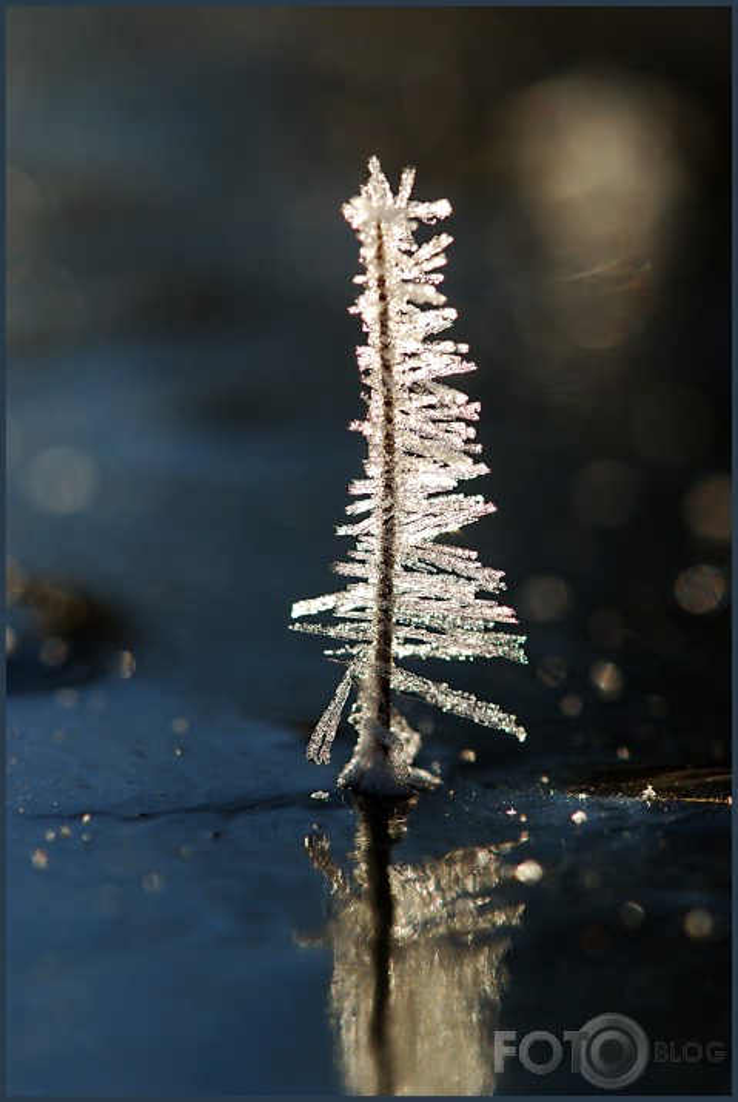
- the spot at pixel (675, 646)/the spot at pixel (287, 796) farther from lens: The spot at pixel (675, 646).
- the tree-shaped ice sculpture distance from lens: 16 centimetres.
- the spot at pixel (576, 930) z distance from camera: 15 centimetres.
- camera range to the spot at pixel (194, 816): 16 centimetres.
- estimated 3D distance, the tree-shaped ice sculpture at (407, 504) to the spot at pixel (675, 646): 5 centimetres.
- direct distance the spot at pixel (576, 930)–the spot at pixel (194, 816): 3 centimetres.
